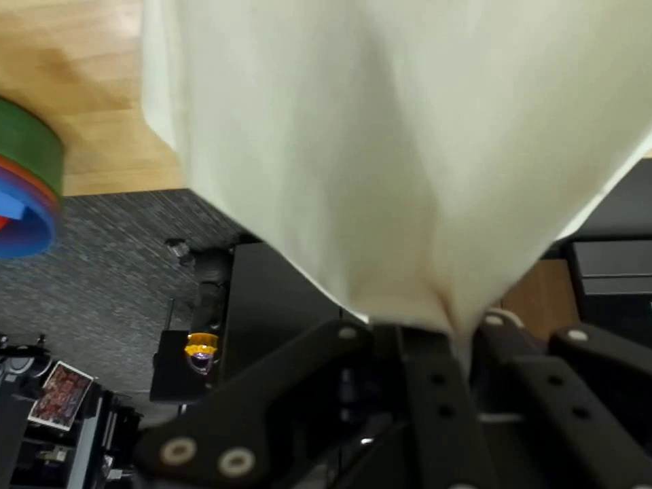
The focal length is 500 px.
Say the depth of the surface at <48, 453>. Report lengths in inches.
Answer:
Roughly 200.2 in
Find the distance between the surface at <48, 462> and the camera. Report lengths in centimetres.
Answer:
Roughly 507.4 cm
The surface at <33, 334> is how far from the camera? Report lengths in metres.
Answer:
Roughly 4.160 m
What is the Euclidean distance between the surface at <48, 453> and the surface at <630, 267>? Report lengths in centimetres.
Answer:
Roughly 543.2 cm
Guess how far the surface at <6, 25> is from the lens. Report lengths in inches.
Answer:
Roughly 10.9 in
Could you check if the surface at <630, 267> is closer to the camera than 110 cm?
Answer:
No
